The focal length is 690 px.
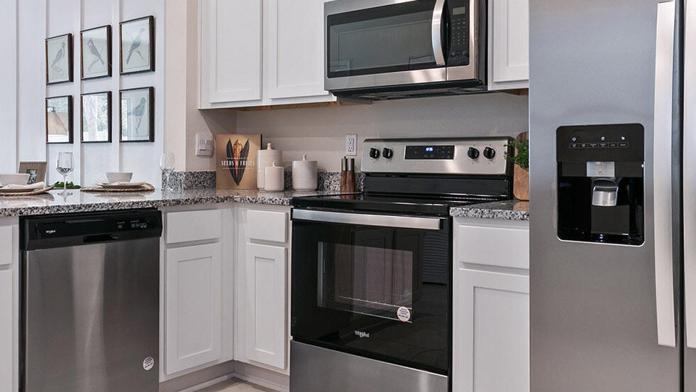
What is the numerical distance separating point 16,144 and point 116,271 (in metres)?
3.65

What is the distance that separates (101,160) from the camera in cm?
509

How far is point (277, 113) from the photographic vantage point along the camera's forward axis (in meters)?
3.86

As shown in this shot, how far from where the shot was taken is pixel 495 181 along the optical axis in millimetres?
2948

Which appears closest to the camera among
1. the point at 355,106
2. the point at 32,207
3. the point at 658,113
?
the point at 658,113

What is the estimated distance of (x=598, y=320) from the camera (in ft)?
6.49

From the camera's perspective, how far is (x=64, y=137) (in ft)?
17.4

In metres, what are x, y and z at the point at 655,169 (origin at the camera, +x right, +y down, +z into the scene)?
(0.79, -0.07, 1.83)

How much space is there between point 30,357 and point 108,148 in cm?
276

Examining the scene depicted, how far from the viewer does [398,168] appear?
323 cm

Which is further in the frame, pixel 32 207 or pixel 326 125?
pixel 326 125

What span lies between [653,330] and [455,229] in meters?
0.80

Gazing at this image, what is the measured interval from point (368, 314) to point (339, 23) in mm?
1277

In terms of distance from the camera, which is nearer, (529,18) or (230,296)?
(529,18)

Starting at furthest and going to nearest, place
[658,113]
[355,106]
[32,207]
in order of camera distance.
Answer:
[355,106] > [32,207] > [658,113]

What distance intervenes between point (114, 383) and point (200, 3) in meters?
2.02

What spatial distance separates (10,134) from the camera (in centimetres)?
581

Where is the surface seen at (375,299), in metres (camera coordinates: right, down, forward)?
(0.10, 0.40, 2.77)

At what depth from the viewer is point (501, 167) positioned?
2.92m

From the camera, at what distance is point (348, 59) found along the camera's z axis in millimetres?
3062

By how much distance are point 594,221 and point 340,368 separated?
130 cm

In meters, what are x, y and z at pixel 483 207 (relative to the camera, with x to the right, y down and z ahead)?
(0.47, 0.04, 2.46)

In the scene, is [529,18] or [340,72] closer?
[529,18]
